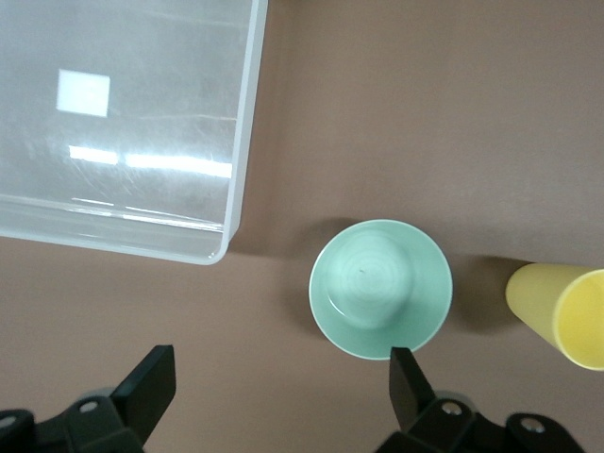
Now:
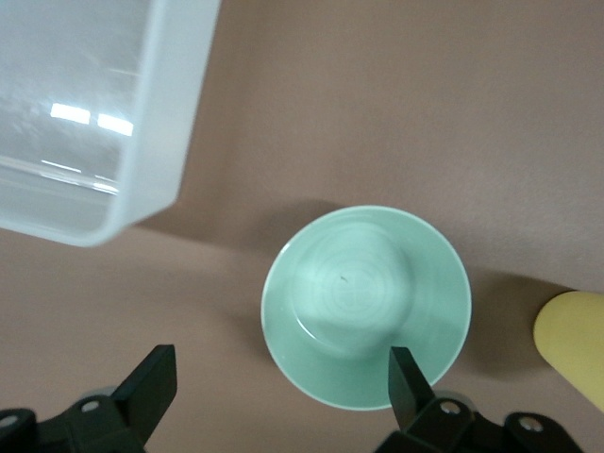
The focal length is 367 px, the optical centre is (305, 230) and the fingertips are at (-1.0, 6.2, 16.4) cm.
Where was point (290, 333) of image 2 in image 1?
[328, 313]
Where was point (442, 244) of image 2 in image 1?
[429, 243]
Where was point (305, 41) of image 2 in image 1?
[318, 108]
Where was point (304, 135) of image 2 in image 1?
[323, 173]
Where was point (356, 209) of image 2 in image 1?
[366, 222]
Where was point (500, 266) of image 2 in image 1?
[475, 250]
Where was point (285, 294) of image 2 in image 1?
[322, 287]
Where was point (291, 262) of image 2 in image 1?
[324, 264]
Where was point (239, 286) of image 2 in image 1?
[288, 284]
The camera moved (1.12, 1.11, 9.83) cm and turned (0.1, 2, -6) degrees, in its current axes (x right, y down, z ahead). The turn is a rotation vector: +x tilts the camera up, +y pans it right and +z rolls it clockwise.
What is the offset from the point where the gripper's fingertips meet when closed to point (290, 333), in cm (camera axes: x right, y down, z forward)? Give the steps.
Match in image 1: (328, 313)
Lens distortion: small
Corrected for the turn = (328, 313) rotated by (-0.1, -2, 6) degrees = (306, 315)
Disparity in y = 315 - 333 = -18 px
Pixels from centre = 315 - 230 = 85 px
Depth = (focal length * move down - pixels from centre * move ahead) / disparity = (367 * 1.11 - 85 * 9.83) / (-18) = (407.37 - 835.55) / (-18) = -428.18 / (-18) = 23.8 cm
Right of the camera = (x - centre x) * depth / focal length = (290 - 305) * 23.8 / 367 = -1.0 cm
Down from the camera = (y - centre y) * depth / focal length = (333 - 230) * 23.8 / 367 = 6.7 cm
From the fingertips = (right, down, depth) - fingertips = (-1.0, 6.7, 23.8) - (-1.0, 6.2, 16.4) = (0.0, 0.5, 7.4) cm
Is that point where the fingertips would close? no
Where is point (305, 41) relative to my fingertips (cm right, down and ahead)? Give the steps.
Match in image 1: (318, 108)
Lens distortion: small
Corrected for the turn = (318, 108) rotated by (-0.1, -2, 6) degrees = (318, 110)
Disparity in y = 110 - 41 = 69 px
Pixels from centre = 110 - 230 = -120 px
Depth = (focal length * move down - pixels from centre * move ahead) / disparity = (367 * 1.11 - (-120) * 9.83) / 69 = (407.37 - (-1179.6)) / 69 = 1586.97 / 69 = 23.0 cm
Right of the camera: about 0.0 cm
Down from the camera: about -12.0 cm
From the fingertips = (right, down, depth) - fingertips = (0.0, -12.0, 23.0) - (-1.0, 6.2, 16.4) = (1.0, -18.2, 6.6) cm
Is that point where the fingertips would close? no
